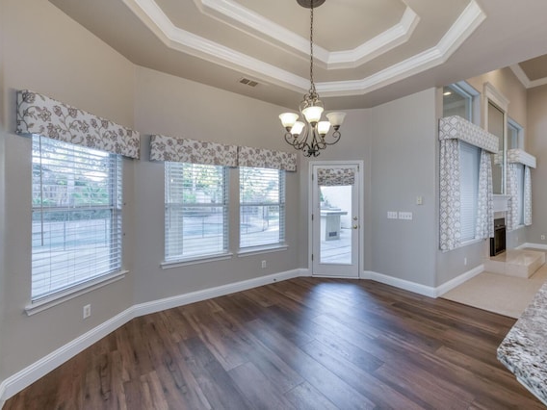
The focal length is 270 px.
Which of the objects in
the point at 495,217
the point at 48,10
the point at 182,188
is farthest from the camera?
the point at 495,217

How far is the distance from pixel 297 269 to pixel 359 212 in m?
1.51

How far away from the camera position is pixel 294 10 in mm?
2761

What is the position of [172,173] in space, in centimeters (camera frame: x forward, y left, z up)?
(352, 132, 41)

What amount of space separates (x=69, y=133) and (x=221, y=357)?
7.91 ft

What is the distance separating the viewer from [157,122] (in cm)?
336

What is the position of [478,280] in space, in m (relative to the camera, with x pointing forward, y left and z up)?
(4.49, -3.53, -1.30)

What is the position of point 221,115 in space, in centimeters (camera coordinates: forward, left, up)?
(388, 76, 131)

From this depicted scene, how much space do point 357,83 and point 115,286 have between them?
4.19 meters

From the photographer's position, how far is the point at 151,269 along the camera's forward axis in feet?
11.0

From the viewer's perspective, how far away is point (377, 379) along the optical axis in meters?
2.12

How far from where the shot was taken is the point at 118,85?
2.98m

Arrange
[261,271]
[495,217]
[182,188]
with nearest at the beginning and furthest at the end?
[182,188] < [261,271] < [495,217]

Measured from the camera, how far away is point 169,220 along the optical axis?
3.50 m

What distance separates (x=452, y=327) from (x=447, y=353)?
2.01ft

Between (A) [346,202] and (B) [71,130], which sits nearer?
(B) [71,130]

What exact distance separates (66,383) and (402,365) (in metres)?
2.77

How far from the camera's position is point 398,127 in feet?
13.9

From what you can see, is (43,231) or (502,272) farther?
(502,272)

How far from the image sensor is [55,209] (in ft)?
7.89

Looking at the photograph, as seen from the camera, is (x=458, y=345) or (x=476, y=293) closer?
(x=458, y=345)

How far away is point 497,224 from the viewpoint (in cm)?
561

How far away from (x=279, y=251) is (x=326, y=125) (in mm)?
2520
